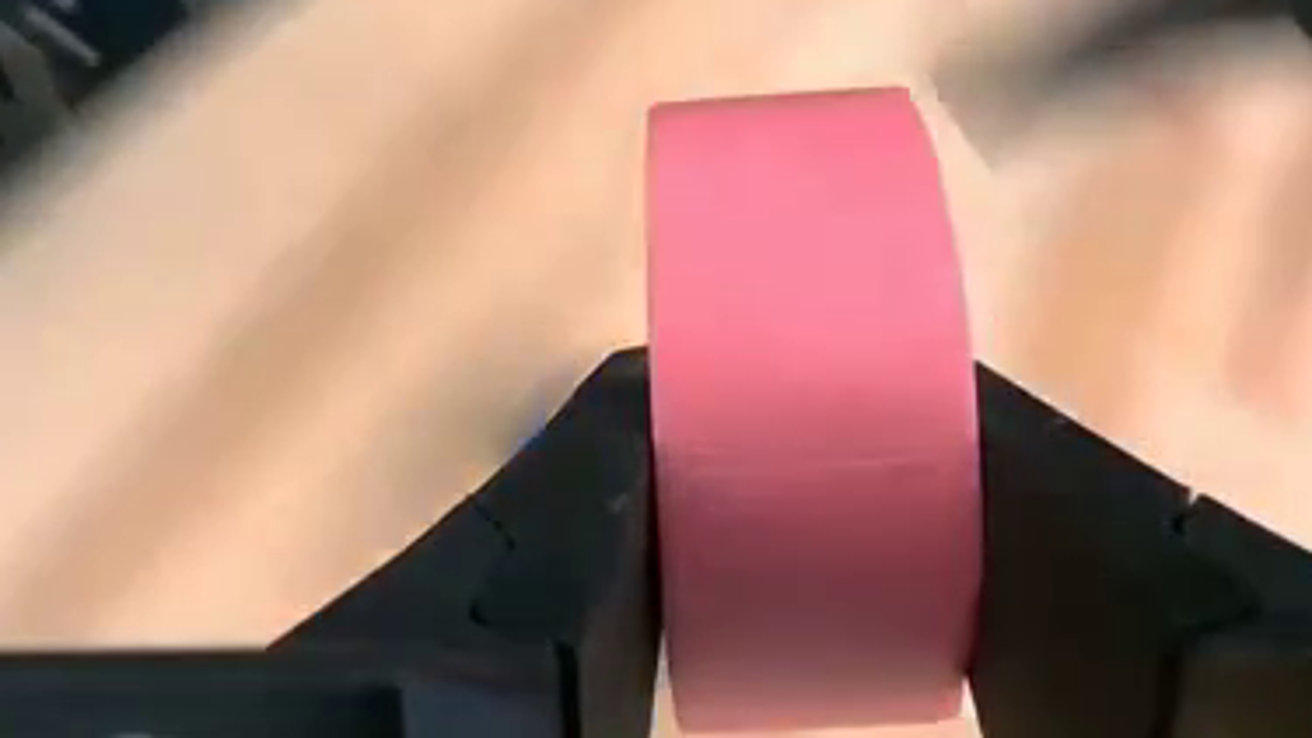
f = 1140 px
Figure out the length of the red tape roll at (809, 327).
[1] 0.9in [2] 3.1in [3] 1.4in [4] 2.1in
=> 4
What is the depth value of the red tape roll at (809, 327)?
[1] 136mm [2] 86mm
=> 2
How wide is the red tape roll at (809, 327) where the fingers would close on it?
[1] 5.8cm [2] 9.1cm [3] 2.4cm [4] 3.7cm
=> 3
